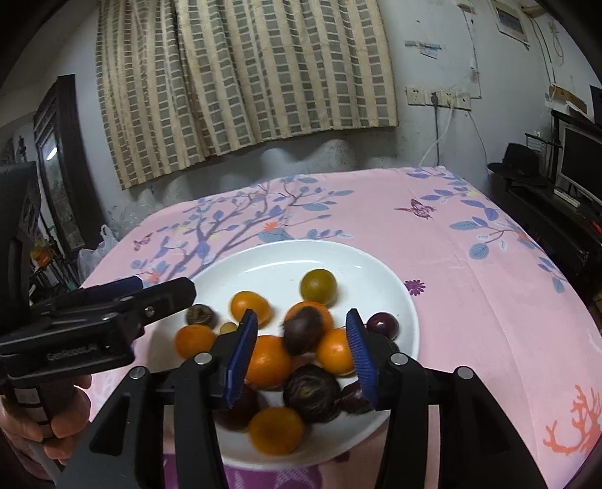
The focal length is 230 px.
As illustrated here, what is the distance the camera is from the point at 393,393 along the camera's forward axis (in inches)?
2.52

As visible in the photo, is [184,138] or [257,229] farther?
[184,138]

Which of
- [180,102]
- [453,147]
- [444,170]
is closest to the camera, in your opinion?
[444,170]

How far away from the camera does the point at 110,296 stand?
141 mm

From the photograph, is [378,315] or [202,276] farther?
[202,276]

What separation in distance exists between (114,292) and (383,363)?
20.3cm

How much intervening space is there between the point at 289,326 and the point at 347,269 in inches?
4.75

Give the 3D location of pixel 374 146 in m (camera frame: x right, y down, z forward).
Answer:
(0.311, -0.475, 0.893)

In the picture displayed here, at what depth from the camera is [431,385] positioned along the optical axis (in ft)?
0.213

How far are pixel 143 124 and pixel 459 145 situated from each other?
1.527 metres

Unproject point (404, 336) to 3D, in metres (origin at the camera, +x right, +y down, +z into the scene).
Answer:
(0.081, 0.063, 0.163)

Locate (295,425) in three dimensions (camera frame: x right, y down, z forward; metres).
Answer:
(-0.004, 0.100, 0.110)

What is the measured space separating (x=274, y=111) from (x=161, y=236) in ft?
2.070

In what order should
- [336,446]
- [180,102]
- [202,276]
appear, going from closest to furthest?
[336,446]
[202,276]
[180,102]

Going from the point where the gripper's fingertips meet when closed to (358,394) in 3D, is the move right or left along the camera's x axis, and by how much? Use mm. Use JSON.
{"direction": "right", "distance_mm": 32}

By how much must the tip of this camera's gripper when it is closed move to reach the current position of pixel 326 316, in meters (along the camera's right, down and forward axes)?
(0.018, 0.012, 0.052)

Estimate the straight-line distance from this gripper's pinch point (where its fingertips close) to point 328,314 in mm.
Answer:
61

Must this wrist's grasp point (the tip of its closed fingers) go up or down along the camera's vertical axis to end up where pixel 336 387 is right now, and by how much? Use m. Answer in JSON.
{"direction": "down", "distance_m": 0.055}

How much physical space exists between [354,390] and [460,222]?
1.006 feet

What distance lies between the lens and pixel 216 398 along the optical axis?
0.061 metres

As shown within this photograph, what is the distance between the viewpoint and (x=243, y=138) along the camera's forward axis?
2.634ft

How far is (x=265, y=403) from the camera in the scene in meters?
0.157

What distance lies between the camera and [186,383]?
6.1 cm

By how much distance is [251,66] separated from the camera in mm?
699

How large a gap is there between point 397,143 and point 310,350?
0.993 metres

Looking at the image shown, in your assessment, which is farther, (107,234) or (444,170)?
(107,234)

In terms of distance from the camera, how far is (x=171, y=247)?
0.413 metres
